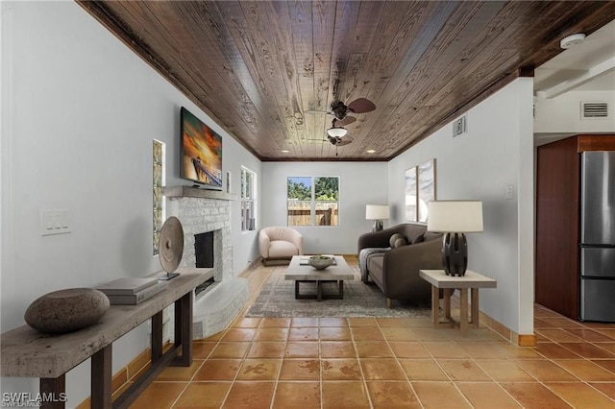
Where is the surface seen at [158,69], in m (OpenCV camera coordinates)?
(-1.25, -1.13, 2.71)

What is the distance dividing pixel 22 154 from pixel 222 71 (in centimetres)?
173

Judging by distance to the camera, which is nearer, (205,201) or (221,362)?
(221,362)

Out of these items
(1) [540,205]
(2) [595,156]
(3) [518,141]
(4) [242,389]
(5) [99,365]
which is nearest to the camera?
(5) [99,365]

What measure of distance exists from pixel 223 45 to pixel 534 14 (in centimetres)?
204

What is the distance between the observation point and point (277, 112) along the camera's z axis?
13.2 feet

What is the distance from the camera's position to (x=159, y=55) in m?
2.54

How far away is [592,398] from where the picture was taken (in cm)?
208

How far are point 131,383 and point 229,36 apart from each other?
2.48 metres

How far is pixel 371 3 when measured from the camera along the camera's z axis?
187 centimetres

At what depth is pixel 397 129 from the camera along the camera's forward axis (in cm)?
495

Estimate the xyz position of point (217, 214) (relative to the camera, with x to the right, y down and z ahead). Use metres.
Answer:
(-1.15, 0.13, 4.16)

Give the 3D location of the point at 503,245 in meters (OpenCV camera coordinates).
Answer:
(1.88, 0.39, 3.13)

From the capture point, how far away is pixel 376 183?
8031 millimetres

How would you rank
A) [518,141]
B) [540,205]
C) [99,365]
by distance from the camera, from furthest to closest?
[540,205] > [518,141] > [99,365]

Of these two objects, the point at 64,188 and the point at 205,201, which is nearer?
the point at 64,188

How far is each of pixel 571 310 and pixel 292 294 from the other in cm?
323

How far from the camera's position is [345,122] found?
3.50 m

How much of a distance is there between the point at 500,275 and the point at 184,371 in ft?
9.71

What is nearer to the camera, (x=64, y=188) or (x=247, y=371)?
(x=64, y=188)

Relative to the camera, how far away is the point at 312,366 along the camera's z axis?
250cm

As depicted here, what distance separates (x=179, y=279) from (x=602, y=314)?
4.14 meters

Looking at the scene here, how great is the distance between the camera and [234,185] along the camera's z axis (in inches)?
215
